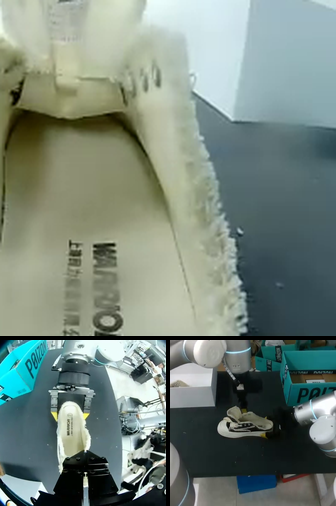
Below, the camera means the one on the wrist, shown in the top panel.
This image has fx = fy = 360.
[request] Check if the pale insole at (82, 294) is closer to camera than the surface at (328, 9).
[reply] Yes
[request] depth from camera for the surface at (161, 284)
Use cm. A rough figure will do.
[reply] About 11 centimetres from the camera.
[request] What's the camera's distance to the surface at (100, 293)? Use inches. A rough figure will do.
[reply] Maybe 4 inches.
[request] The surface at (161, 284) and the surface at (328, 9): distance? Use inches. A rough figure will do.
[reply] Approximately 14 inches.
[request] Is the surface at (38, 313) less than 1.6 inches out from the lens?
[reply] No
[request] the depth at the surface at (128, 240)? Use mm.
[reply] Depth: 128 millimetres.
